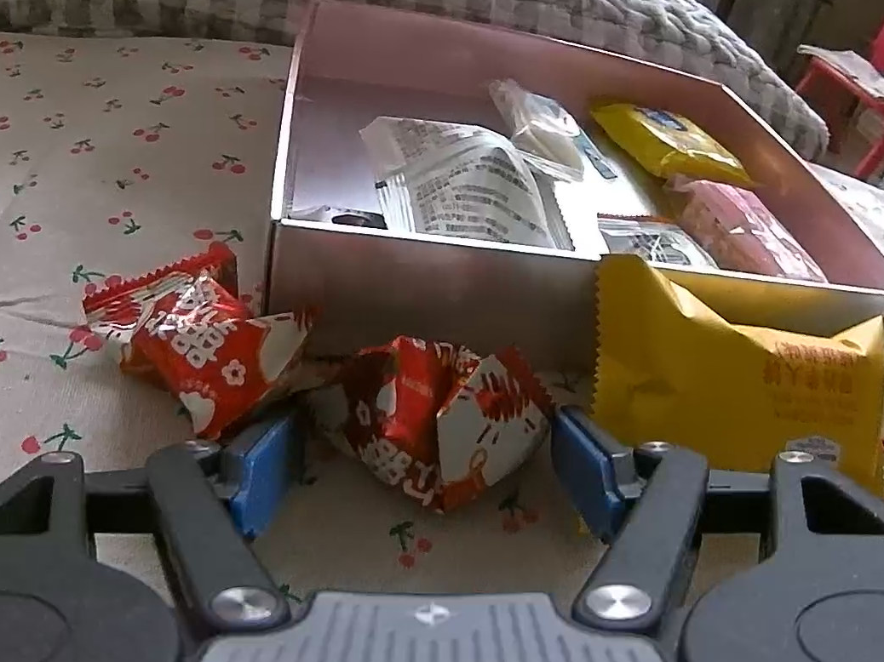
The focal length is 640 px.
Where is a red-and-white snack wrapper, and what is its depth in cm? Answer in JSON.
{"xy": [441, 420], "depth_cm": 13.4}
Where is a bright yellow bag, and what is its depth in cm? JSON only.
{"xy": [687, 378], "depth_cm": 15.2}
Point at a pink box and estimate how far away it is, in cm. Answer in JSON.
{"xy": [360, 63], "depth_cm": 32.3}
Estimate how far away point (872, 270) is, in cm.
23.4
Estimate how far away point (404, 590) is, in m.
0.136
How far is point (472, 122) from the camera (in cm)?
32.1
